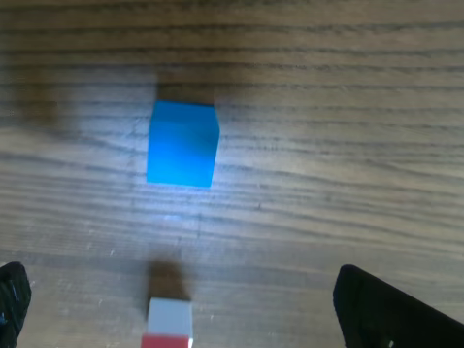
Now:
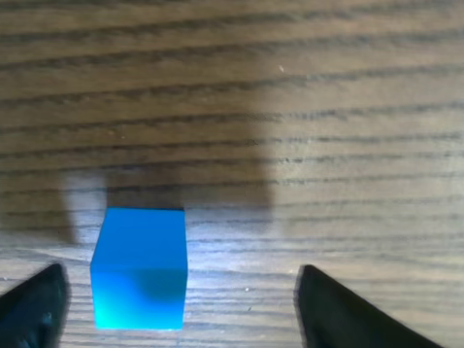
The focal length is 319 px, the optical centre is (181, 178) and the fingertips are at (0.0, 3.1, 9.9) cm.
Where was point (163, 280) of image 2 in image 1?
[201, 138]
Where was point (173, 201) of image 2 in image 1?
[207, 97]
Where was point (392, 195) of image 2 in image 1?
[376, 104]
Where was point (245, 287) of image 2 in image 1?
[257, 183]
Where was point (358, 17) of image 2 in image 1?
out of view
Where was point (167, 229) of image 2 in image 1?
[203, 114]
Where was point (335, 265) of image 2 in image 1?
[329, 168]
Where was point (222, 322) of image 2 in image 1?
[237, 217]
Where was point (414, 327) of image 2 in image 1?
[393, 234]
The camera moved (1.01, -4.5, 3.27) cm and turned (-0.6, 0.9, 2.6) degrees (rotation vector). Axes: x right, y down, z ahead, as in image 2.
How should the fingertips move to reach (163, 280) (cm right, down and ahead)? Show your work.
In image 1: (201, 138)
Lens distortion: small
Without the rotation = (201, 138) rotated by (0.6, -0.9, -2.6) degrees = (194, 134)
Parallax in y = 134 − 280 = -146 px
Pixels from centre = 134 − 178 = -44 px
Depth = (focal length × move down − pixels from centre × move ahead) ÷ parallax = (319 × (-4.5) − (-44) × 3.27) ÷ (-146) = (-1435.5 − (-143.88)) ÷ (-146) = -1291.62 ÷ (-146) = 8.8 cm
Right of the camera = (x − centre x) × depth ÷ focal length = (163 − 181) × 8.8 ÷ 319 = -0.5 cm
Down from the camera = (y − centre y) × depth ÷ focal length = (280 − 178) × 8.8 ÷ 319 = 2.8 cm
Offset = (right, down, depth) − fingertips = (-0.5, 2.8, 8.8) − (0.0, 3.1, 9.9) = (-0.5, -0.3, -1.1) cm
If I closed now, would that point be between the fingertips? yes
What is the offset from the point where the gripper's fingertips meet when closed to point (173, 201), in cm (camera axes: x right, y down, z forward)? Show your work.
In image 1: (207, 97)
Lens distortion: small
Without the rotation = (207, 97) rotated by (0.6, -0.9, -2.6) degrees = (198, 93)
Parallax in y = 93 − 201 = -108 px
Pixels from centre = 93 − 178 = -85 px
Depth = (focal length × move down − pixels from centre × move ahead) ÷ parallax = (319 × (-4.5) − (-85) × 3.27) ÷ (-108) = (-1435.5 − (-277.95)) ÷ (-108) = -1157.55 ÷ (-108) = 10.7 cm
Right of the camera = (x − centre x) × depth ÷ focal length = (173 − 181) × 10.7 ÷ 319 = -0.3 cm
Down from the camera = (y − centre y) × depth ÷ focal length = (201 − 178) × 10.7 ÷ 319 = 0.8 cm
Offset = (right, down, depth) − fingertips = (-0.3, 0.8, 10.7) − (0.0, 3.1, 9.9) = (-0.3, -2.3, 0.8) cm
If I closed now, would that point be between the fingertips? no
